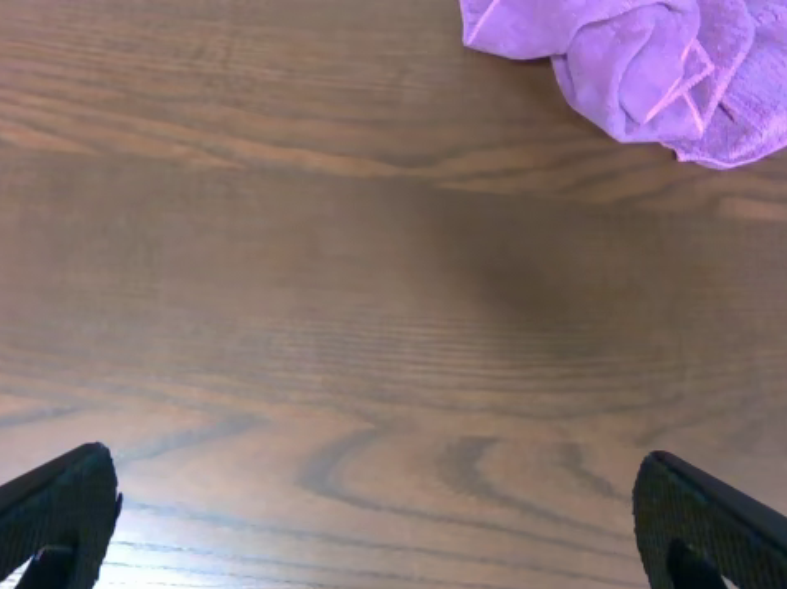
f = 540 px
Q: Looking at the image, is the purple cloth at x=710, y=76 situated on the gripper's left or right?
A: With the gripper as reference, the purple cloth sits to the right.
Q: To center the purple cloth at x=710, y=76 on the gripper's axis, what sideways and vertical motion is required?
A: In the gripper's own frame, pointing the fingers straight at the purple cloth at x=710, y=76 calls for a shift of 25.5 centimetres to the right and 5.5 centimetres up.
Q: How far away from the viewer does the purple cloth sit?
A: In this image, the depth of the purple cloth is roughly 40.2 centimetres.
